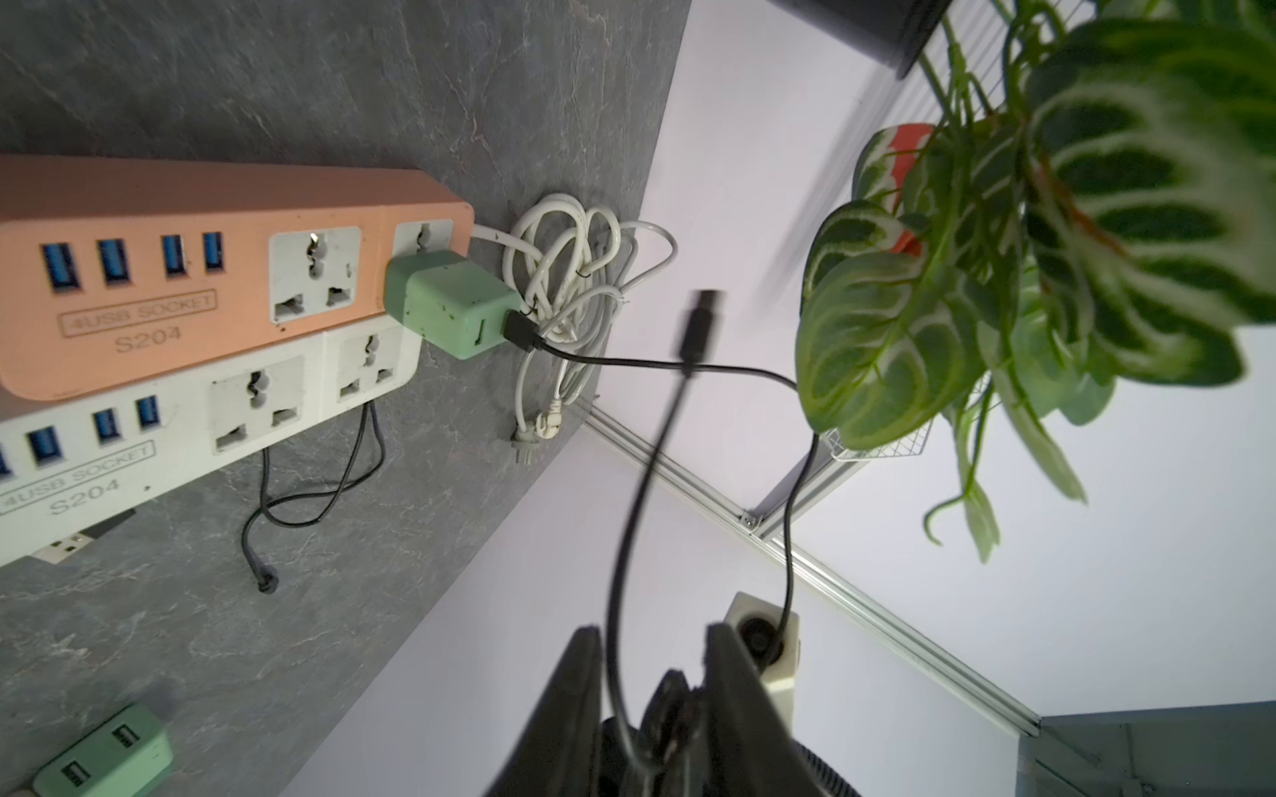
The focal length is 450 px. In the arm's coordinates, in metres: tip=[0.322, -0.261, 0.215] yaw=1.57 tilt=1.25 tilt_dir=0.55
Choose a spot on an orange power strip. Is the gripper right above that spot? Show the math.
Orange power strip: at (207, 277)
Going straight down, the gripper lands: left of the image
Gap right in the image ≈ 0.005 m
Gap up in the image ≈ -0.027 m
Image right, in the arm's axes = (cos(yaw), sin(yaw)) = (cos(1.57), sin(1.57)) = (0.001, 1.000)
Image up, in the arm's axes = (-sin(yaw), cos(yaw)) = (-1.000, 0.001)
Move = gap right × image right + gap up × image up = 0.005 × (0.001, 1.000) + (-0.027) × (-1.000, 0.001) = (0.027, 0.005) m
New position = tip + move = (0.322, -0.261) + (0.027, 0.005) = (0.349, -0.256) m
Distance to move = √(0.027² + 0.005²) = 0.027 m
Lined up (within 0.02 m)? 0.027 ≥ 0.02, so no
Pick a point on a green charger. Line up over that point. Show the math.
Green charger: at (453, 303)
Going straight down, the gripper lands: left of the image
Gap right in the image ≈ 0.042 m
Gap up in the image ≈ -0.080 m
Image right, in the arm's axes = (cos(yaw), sin(yaw)) = (cos(1.57), sin(1.57)) = (0.001, 1.000)
Image up, in the arm's axes = (-sin(yaw), cos(yaw)) = (-1.000, 0.001)
Move = gap right × image right + gap up × image up = 0.042 × (0.001, 1.000) + (-0.080) × (-1.000, 0.001) = (0.080, 0.042) m
New position = tip + move = (0.322, -0.261) + (0.080, 0.042) = (0.402, -0.219) m
Distance to move = √(0.080² + 0.042²) = 0.090 m
Already lined up (within 0.02 m)? 0.090 ≥ 0.02, so no
